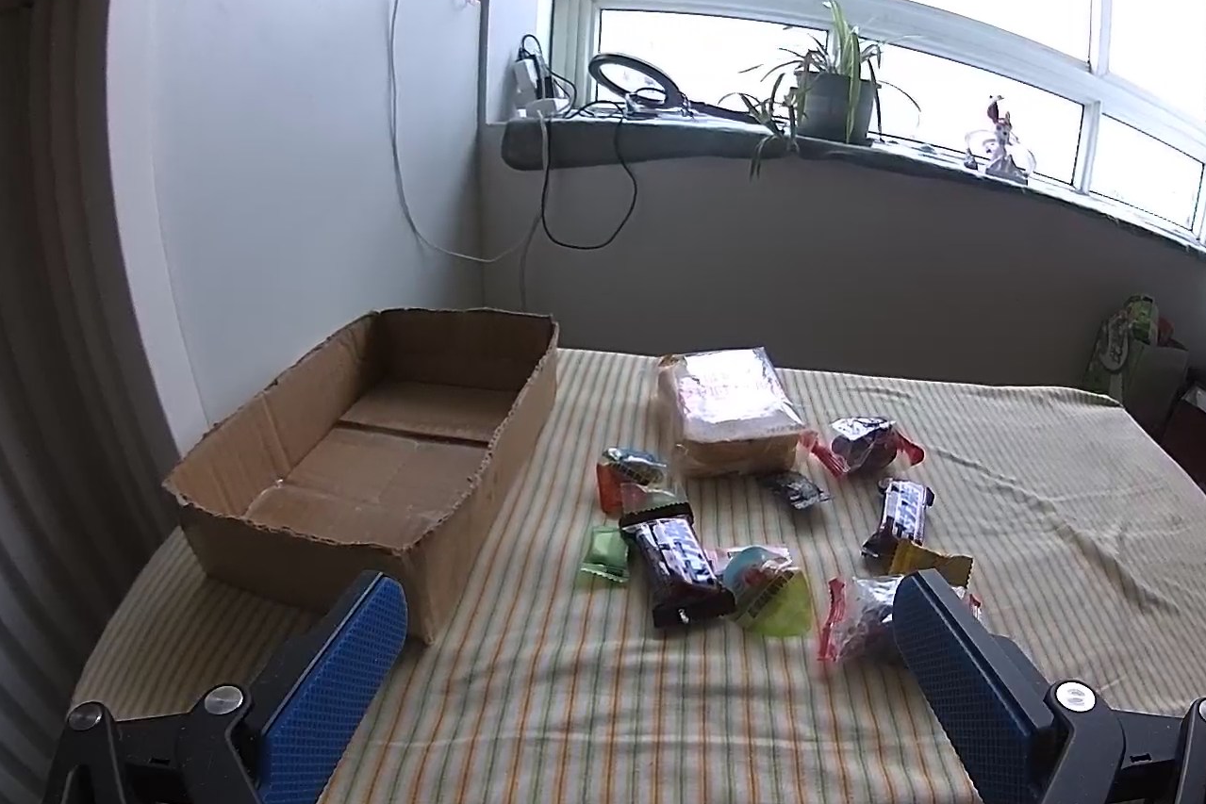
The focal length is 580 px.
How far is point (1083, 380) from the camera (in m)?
0.886
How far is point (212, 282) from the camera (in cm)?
31.2
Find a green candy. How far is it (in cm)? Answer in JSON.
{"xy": [603, 558], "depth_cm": 29.4}
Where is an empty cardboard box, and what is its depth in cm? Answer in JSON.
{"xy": [361, 478], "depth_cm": 34.0}
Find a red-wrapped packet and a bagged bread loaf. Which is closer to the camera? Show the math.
Red-wrapped packet: pixel (861, 619), depth ~ 24.7 cm
Bagged bread loaf: pixel (729, 412), depth ~ 37.8 cm
Depths: 24.7 < 37.8
Closer to the camera: red-wrapped packet
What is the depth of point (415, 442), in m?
0.378
